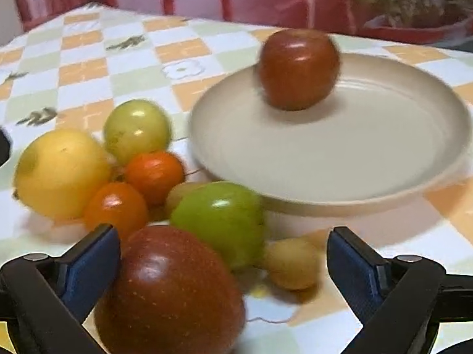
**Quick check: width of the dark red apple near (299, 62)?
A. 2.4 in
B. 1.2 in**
A. 2.4 in

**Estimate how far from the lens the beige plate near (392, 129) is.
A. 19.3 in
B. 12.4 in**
B. 12.4 in

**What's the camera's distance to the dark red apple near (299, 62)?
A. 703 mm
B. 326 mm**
B. 326 mm

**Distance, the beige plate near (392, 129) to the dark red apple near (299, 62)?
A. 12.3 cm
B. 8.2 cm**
B. 8.2 cm

